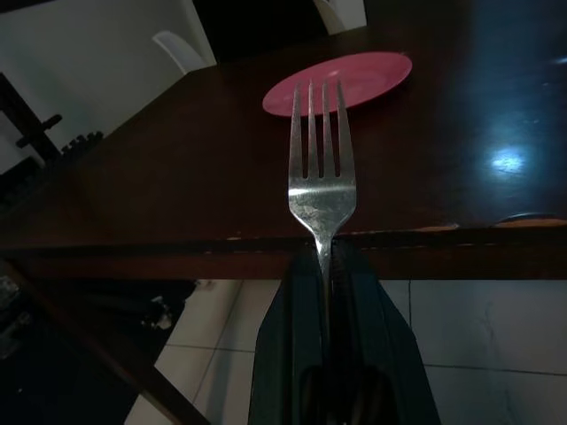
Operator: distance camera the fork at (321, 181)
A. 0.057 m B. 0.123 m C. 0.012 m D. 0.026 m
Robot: B
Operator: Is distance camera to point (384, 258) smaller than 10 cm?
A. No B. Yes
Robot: A
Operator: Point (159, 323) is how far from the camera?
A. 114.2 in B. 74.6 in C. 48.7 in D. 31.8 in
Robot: C
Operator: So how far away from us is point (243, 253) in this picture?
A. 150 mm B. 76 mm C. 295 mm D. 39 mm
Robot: C
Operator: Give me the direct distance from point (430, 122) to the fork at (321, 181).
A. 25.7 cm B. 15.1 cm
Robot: A
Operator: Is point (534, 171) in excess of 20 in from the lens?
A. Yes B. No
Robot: B
